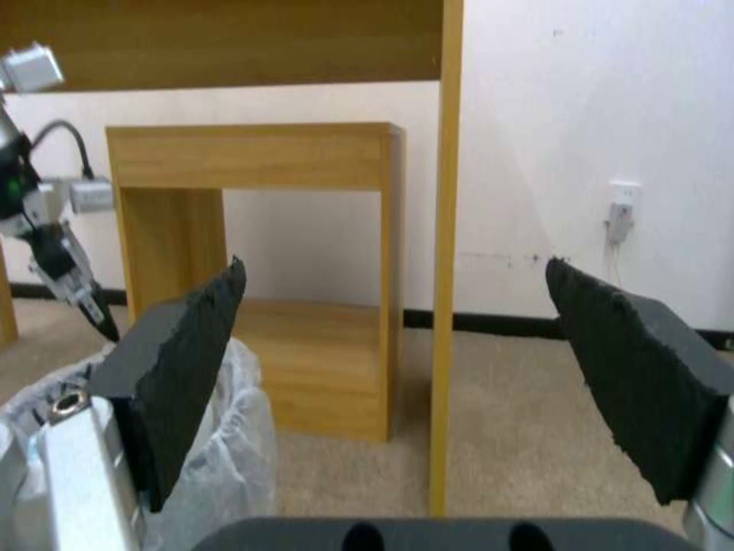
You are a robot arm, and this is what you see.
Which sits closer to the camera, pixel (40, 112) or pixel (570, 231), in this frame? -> Pixel (570, 231).
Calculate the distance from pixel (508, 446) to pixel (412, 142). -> I'd say 685 millimeters.
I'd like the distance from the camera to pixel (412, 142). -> It's 1116 millimeters away.
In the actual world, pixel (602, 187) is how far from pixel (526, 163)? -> I get 218 millimeters.
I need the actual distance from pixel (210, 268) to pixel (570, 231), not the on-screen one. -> ~1059 millimeters
